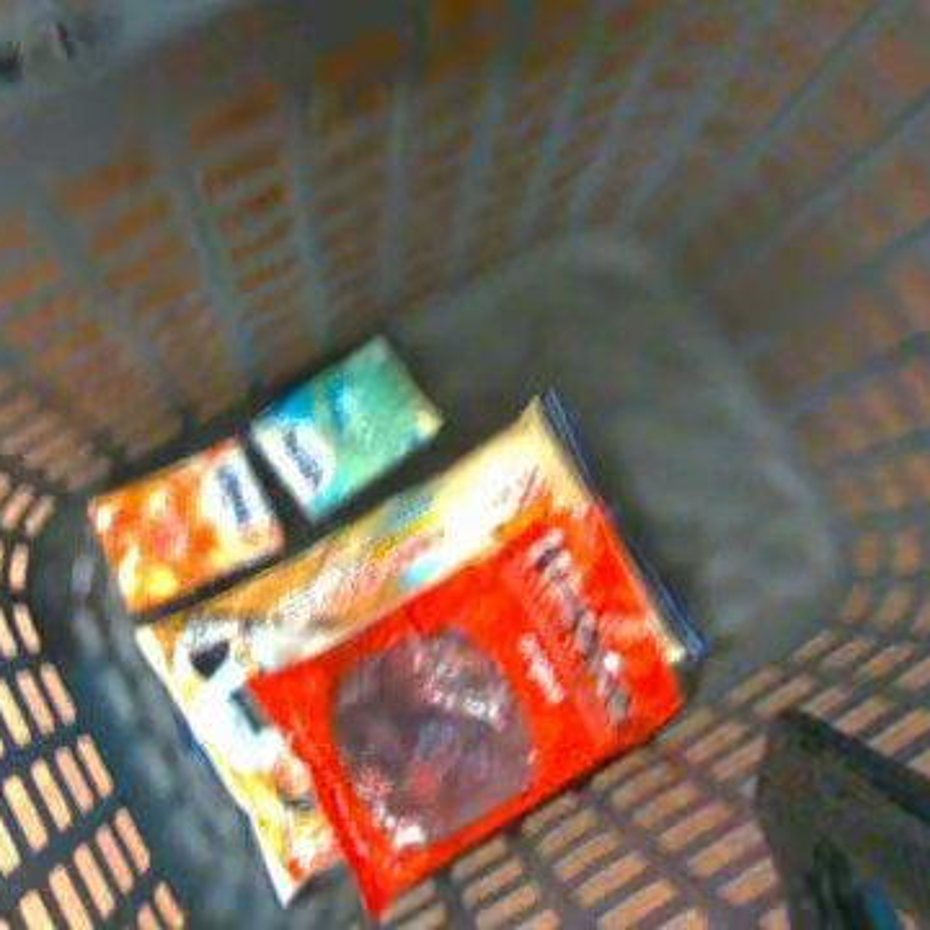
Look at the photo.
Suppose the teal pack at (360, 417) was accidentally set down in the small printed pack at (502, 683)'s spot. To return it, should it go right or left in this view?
left
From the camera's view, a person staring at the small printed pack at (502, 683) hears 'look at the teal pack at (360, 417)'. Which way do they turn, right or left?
left
